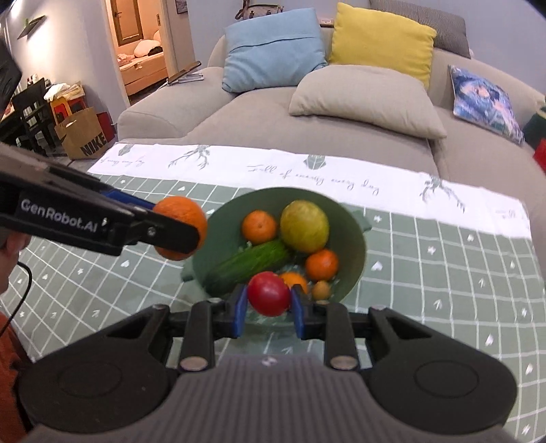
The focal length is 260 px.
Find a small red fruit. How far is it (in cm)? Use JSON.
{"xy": [268, 292], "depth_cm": 13.9}
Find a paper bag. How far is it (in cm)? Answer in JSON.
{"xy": [80, 133], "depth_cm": 145.5}
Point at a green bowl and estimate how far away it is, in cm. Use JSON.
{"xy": [224, 240], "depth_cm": 33.9}
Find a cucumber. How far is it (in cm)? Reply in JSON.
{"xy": [270, 256], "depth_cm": 30.8}
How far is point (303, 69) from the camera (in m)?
0.855
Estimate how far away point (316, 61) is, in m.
0.837
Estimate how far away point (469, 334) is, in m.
0.244
